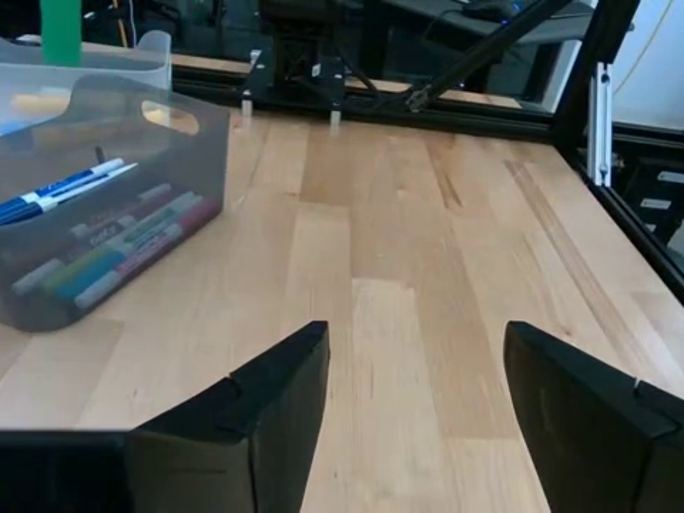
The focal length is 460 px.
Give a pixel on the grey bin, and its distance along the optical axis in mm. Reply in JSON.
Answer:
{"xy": [63, 214], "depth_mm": 256}

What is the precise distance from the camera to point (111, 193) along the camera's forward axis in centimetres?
28.1

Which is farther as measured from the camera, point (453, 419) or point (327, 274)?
point (327, 274)

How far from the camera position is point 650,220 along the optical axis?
653 mm

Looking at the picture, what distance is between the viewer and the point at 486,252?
1.282ft

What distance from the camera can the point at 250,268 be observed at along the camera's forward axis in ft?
1.133

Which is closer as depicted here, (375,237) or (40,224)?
(40,224)

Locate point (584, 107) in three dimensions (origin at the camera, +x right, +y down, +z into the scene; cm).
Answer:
(30.7, -18.8, 55.9)

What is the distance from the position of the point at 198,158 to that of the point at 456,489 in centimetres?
27.2

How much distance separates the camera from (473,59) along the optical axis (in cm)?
54.4

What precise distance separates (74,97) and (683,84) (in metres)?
3.022

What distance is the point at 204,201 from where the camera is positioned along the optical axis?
1.209ft

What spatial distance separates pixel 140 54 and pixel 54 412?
0.384 m

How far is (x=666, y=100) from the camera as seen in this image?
246.7 cm

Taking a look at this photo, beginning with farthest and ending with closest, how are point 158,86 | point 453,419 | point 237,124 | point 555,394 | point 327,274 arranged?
point 237,124
point 158,86
point 327,274
point 453,419
point 555,394

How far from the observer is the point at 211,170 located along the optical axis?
1.185 ft

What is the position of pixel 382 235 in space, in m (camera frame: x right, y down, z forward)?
(0.036, -0.018, 0.396)
